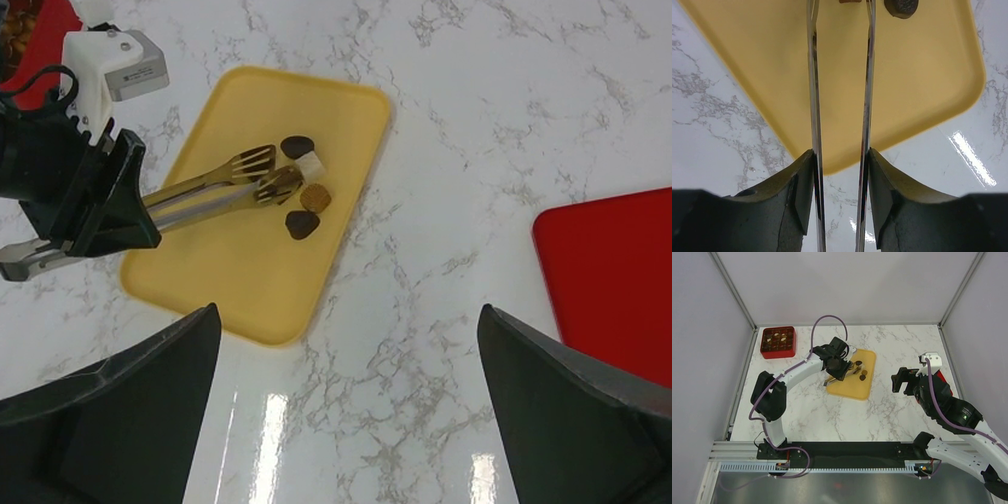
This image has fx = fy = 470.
What is the distance between the camera and the spot at pixel (227,141) (mm)?
Its depth is about 553 mm.
How far does the camera sit from the tray located at (240,270) (mm)?
It's 488 mm away.
How far off is the flat red lid located at (645,281) from whoever took this picture (mm)?
401 mm.
